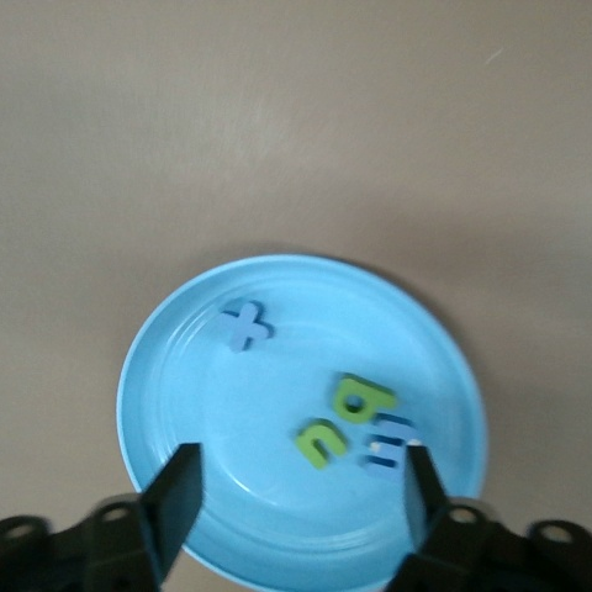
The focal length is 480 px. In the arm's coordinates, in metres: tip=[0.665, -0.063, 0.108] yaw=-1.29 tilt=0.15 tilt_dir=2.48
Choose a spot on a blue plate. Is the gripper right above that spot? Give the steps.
Blue plate: at (359, 413)
Spot straight below the gripper: (336, 380)
Offset right in the image ≈ 0.013 m
Offset up in the image ≈ -0.016 m
Image right, in the arm's axes = (cos(yaw), sin(yaw)) = (cos(-1.29), sin(-1.29)) = (0.277, -0.961)
Image up, in the arm's axes = (-sin(yaw), cos(yaw)) = (0.961, 0.277)
Move = offset right · image right + offset up · image up = 0.013 · (0.277, -0.961) + (-0.016) · (0.961, 0.277) = (-0.012, -0.017) m
New position = tip + move = (0.665, -0.063) + (-0.012, -0.017) = (0.653, -0.080) m
Distance to move = √((-0.012)² + (-0.017)²) = 0.021 m
Lined up (within 0.02 m)? 0.021 ≥ 0.02, so no
